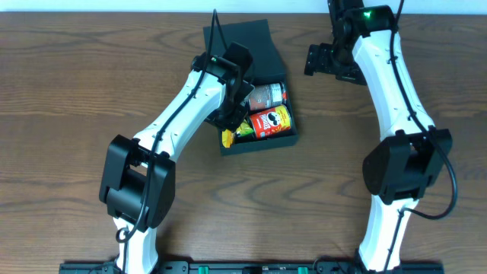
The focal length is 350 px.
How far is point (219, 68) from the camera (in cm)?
58.7
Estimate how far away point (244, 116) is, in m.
0.759
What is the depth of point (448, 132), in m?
0.486
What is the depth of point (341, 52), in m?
0.657
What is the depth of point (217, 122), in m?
0.756
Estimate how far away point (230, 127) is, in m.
0.751
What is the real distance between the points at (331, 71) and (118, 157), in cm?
48.1
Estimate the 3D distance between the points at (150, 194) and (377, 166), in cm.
33.6
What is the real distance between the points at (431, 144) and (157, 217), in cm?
41.8
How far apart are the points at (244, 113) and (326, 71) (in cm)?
19.5
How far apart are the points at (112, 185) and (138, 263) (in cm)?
20.5
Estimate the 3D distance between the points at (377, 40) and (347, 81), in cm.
21.2
